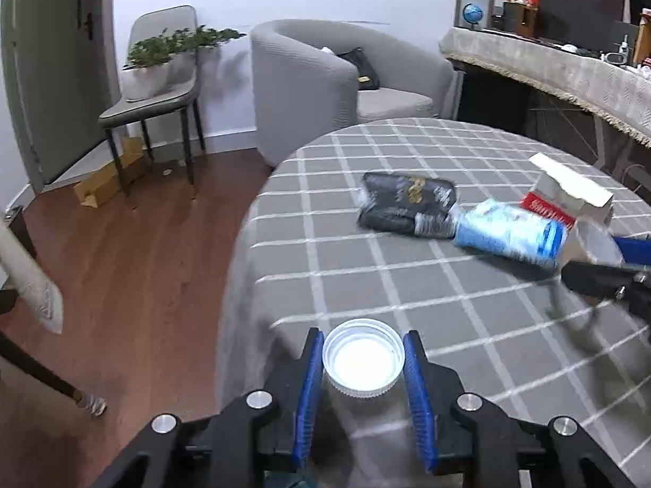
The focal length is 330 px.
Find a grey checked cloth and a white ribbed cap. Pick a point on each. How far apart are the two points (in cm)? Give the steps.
Grey checked cloth: at (419, 287), depth ≈ 18.9 cm
White ribbed cap: at (364, 362), depth ≈ 11.9 cm
Difference in the image plane ≈ 3.9 cm
Depth difference = 18.9 - 11.9 = 7.0 cm
Straight-line distance = √(difference in the image plane² + depth difference²) = √(3.9² + 7.0²) = 8.0 cm
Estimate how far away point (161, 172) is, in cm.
139.0
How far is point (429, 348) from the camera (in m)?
0.156
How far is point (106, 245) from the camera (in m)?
0.964
